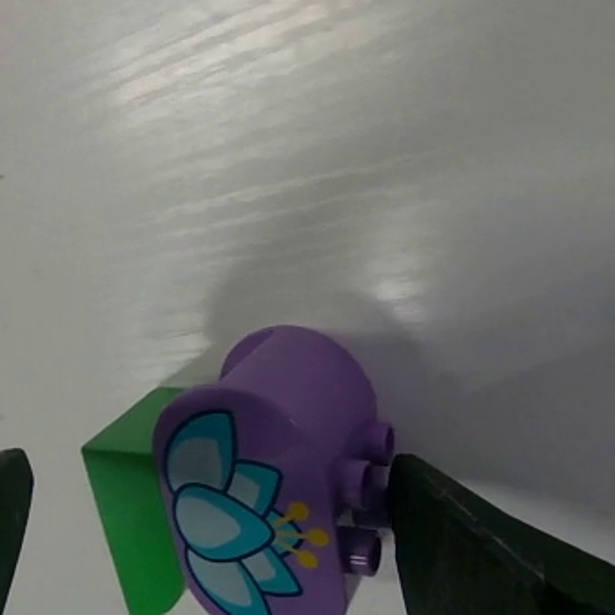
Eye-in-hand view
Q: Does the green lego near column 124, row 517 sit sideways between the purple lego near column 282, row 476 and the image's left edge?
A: yes
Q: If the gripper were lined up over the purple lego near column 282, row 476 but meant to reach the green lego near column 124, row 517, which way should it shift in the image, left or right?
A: left
